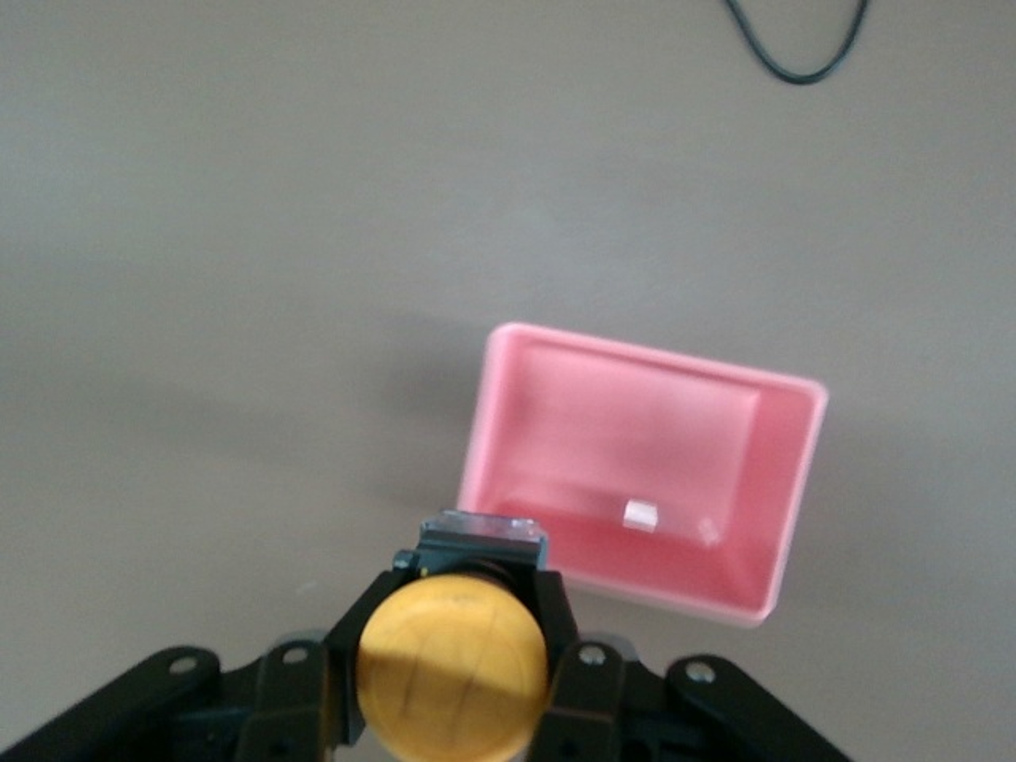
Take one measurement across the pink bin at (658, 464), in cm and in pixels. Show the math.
Physical size: about 14.2 cm
Edge pixels: (471, 441), (797, 506)
Size in the image = sqrt((797 - 471)^2 + (506 - 441)^2) = 332 px
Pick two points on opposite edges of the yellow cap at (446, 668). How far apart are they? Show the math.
Physical size: about 3.8 cm
Edge pixels: (356, 668), (546, 668)
Size in the image = 546 - 356 = 190 px
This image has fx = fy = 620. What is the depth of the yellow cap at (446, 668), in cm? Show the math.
Distance = focal length * physical size / size in the image = 620 * 3.8 / 190 = 12.4 cm
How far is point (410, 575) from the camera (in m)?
0.153
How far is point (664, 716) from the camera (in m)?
0.106
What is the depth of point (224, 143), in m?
0.350
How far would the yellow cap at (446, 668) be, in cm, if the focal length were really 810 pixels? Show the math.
Distance = focal length * physical size / size in the image = 810 * 3.8 / 190 = 16.2 cm
